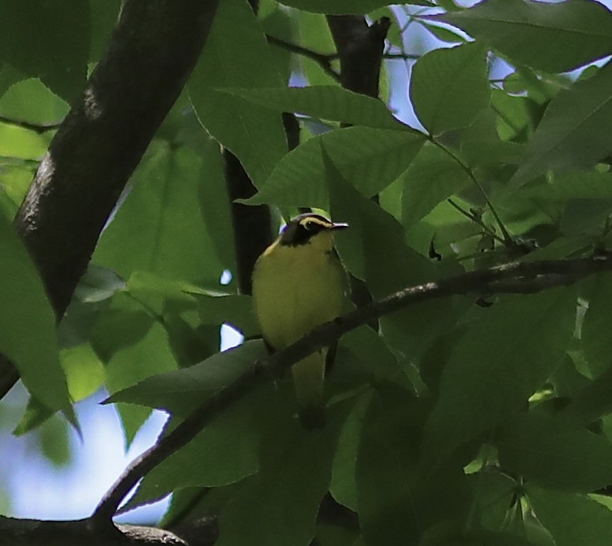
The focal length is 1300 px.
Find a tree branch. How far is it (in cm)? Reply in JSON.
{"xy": [344, 324], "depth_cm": 63.1}
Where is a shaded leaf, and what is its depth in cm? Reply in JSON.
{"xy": [350, 160], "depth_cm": 70.1}
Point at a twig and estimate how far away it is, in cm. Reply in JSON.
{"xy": [480, 189], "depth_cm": 74.1}
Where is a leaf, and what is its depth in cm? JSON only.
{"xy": [385, 264], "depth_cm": 66.8}
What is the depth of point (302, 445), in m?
0.67
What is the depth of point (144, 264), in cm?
98.3
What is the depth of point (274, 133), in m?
0.73
